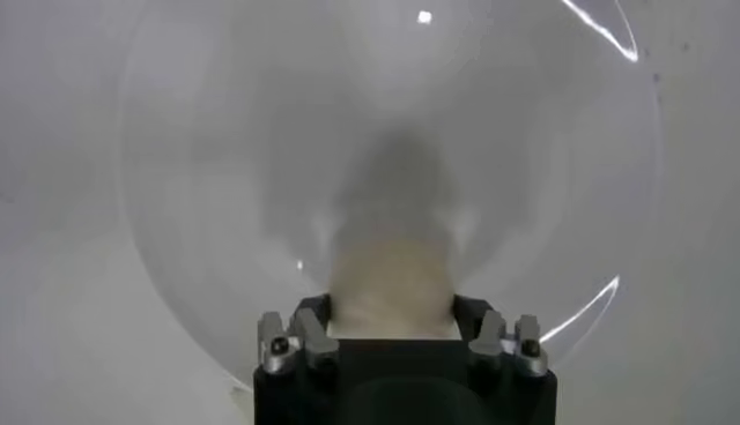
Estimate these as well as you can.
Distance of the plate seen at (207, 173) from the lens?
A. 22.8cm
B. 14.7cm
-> A
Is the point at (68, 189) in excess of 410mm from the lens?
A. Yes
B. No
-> B
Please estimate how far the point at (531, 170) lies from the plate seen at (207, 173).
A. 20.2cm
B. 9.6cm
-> A
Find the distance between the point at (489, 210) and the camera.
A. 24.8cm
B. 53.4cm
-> A
